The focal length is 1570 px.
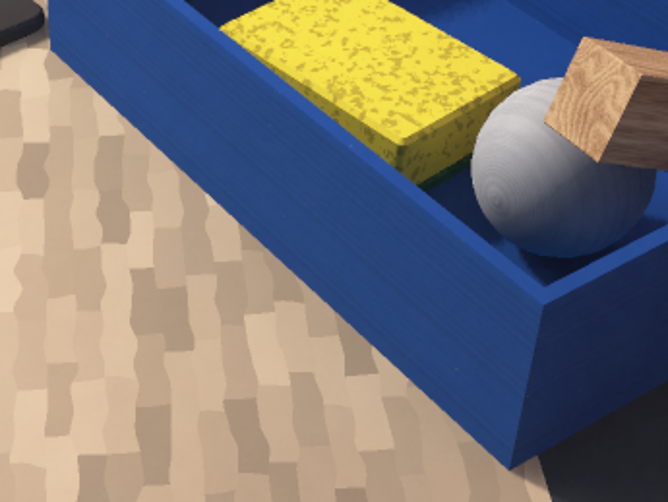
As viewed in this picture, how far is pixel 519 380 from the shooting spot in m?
0.50

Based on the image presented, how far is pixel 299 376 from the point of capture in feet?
1.81

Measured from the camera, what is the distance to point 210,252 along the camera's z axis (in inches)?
23.62

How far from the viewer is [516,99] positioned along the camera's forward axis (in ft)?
1.90

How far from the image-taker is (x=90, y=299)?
0.58 metres
